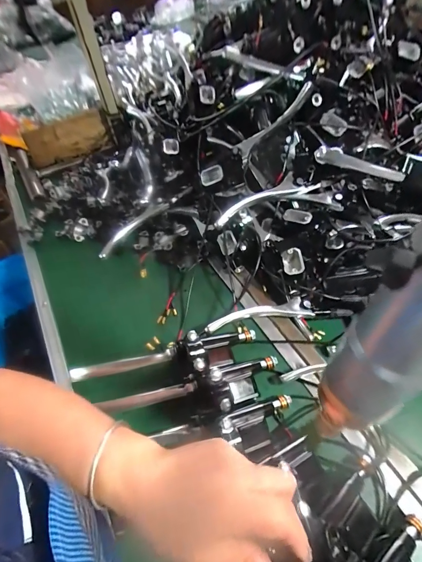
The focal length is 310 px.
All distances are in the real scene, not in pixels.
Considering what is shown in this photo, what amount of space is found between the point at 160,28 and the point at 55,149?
63.40 inches

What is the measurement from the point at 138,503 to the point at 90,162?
673 mm

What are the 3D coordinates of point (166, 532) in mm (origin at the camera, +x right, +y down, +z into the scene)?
(-28, 162, 202)

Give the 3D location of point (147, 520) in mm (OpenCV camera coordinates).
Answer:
(-42, 157, 206)

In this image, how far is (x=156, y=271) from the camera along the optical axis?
502 mm

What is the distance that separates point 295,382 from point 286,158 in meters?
0.330

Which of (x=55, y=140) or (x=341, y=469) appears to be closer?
(x=341, y=469)

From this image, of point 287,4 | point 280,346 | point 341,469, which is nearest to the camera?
point 341,469

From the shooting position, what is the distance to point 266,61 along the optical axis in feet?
1.687

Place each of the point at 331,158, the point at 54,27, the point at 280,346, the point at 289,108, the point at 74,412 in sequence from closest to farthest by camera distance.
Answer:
the point at 74,412 < the point at 331,158 < the point at 280,346 < the point at 289,108 < the point at 54,27

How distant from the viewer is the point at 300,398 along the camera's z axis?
366 millimetres

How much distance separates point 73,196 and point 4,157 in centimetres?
31.2

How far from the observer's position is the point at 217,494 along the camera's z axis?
0.202 m

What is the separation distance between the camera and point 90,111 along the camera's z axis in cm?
68.1

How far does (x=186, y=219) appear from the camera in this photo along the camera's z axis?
0.535 meters

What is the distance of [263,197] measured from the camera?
1.477 feet

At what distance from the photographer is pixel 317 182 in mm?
445

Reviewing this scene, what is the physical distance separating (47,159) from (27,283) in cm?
30.8

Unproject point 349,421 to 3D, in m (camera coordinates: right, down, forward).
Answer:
(0.075, 0.076, 0.170)

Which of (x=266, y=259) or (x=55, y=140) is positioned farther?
(x=55, y=140)

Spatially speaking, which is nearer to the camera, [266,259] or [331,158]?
[331,158]

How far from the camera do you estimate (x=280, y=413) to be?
14.03 inches

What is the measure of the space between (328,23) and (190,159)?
308mm
